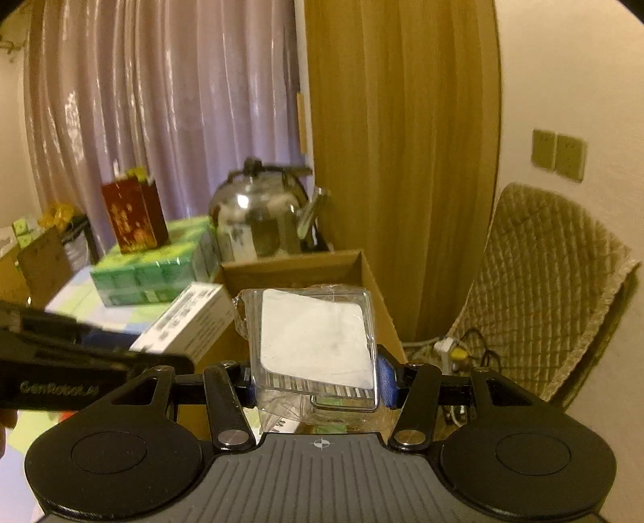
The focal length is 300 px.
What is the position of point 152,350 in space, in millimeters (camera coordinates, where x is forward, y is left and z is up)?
(152, 97, -42)

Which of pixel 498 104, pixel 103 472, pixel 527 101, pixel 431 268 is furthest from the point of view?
pixel 431 268

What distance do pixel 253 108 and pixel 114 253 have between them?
3.387ft

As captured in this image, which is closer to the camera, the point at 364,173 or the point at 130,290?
the point at 130,290

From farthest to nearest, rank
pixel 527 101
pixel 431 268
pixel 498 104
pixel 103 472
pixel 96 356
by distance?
pixel 431 268 → pixel 498 104 → pixel 527 101 → pixel 96 356 → pixel 103 472

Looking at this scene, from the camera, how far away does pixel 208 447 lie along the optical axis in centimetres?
5.3

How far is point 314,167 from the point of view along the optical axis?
662 millimetres

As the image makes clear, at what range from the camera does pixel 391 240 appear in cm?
76.5

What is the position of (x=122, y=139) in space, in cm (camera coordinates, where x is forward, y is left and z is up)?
(118.8, 102.1, 71.5)

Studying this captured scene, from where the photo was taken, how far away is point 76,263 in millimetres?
1246

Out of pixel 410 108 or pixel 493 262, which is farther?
pixel 493 262

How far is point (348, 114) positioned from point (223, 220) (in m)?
0.358

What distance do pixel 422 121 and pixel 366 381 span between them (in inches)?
26.79

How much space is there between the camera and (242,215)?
0.566 metres

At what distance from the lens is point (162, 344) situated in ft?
0.503

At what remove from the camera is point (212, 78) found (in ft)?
3.807

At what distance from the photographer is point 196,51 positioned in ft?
3.518

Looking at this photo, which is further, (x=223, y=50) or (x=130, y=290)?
(x=223, y=50)

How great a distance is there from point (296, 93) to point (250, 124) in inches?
10.67

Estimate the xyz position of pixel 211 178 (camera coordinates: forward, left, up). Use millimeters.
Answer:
(1439, 569, 522)

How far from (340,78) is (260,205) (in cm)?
33.8

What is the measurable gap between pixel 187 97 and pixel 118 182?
3.420 feet

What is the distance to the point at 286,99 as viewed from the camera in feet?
4.047
